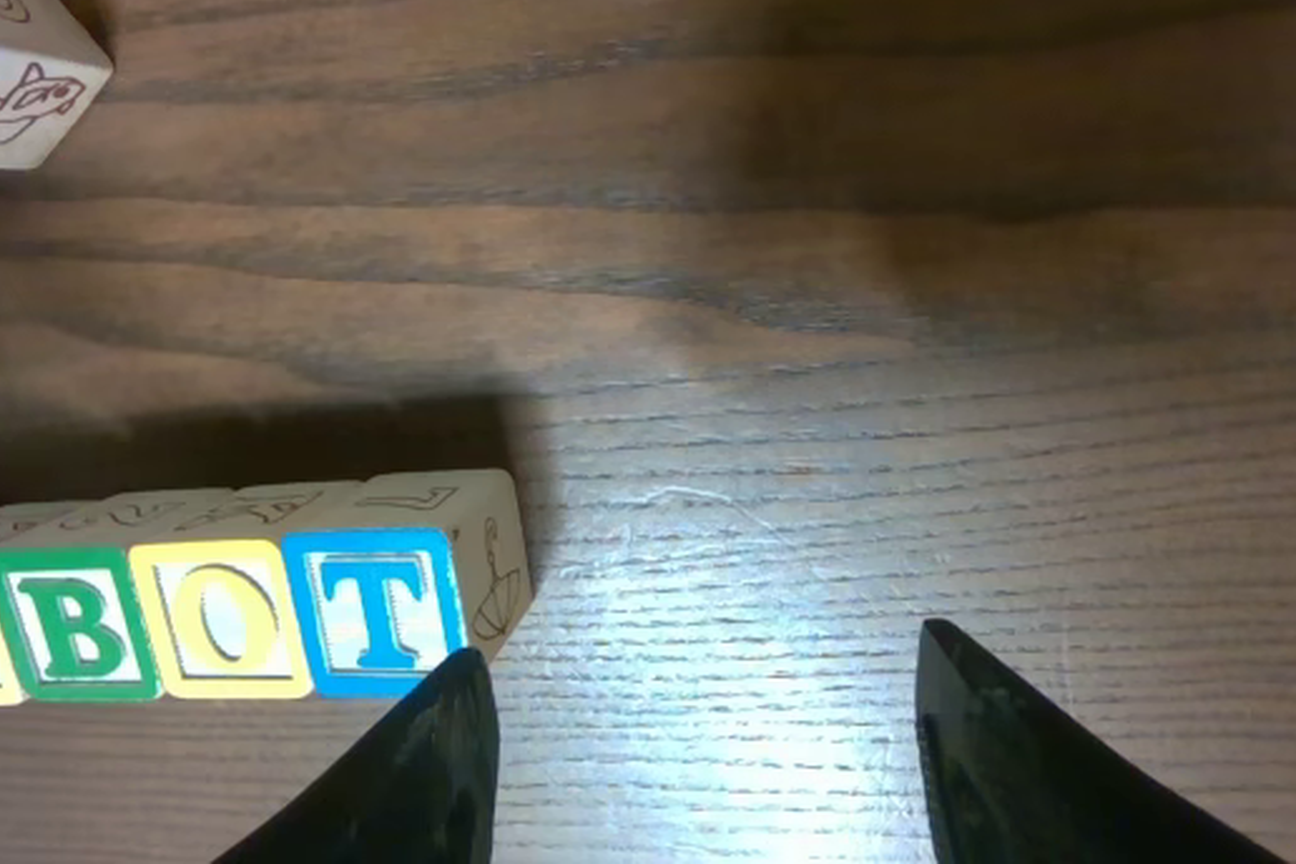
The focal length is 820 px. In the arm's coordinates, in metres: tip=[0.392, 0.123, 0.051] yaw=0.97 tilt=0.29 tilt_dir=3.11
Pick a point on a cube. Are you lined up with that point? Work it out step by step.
Cube: at (212, 571)
Going straight down, the gripper lands at: (732, 538)
Error right in the picture: about -0.084 m
Error up in the picture: about -0.001 m
Picture right, in the arm's axes = (cos(yaw), sin(yaw)) = (cos(0.97), sin(0.97)) = (0.565, 0.825)
Picture up, in the arm's axes = (-sin(yaw), cos(yaw)) = (-0.825, 0.565)
Move = error right * picture right + error up * picture up = -0.084 * (0.565, 0.825) + (-0.001) * (-0.825, 0.565) = (-0.047, -0.070) m
New position = tip + move = (0.392, 0.123) + (-0.047, -0.070) = (0.345, 0.053) m
Length of the move = sqrt((-0.047)^2 + (-0.070)^2) = 0.084 m
Lined up (within 0.02 m)? 0.084 >= 0.02, so no
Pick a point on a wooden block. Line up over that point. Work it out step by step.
Wooden block: at (405, 561)
Going straight down, the gripper lands at: (732, 538)
Error right in the picture: about -0.049 m
Error up in the picture: about 0.004 m
Picture right, in the arm's axes = (cos(yaw), sin(yaw)) = (cos(0.97), sin(0.97)) = (0.565, 0.825)
Picture up, in the arm's axes = (-sin(yaw), cos(yaw)) = (-0.825, 0.565)
Move = error right * picture right + error up * picture up = -0.049 * (0.565, 0.825) + 0.004 * (-0.825, 0.565) = (-0.031, -0.038) m
New position = tip + move = (0.392, 0.123) + (-0.031, -0.038) = (0.361, 0.085) m
Length of the move = sqrt((-0.031)^2 + (-0.038)^2) = 0.049 m
Lined up before moving (within 0.02 m)? 0.049 >= 0.02, so no
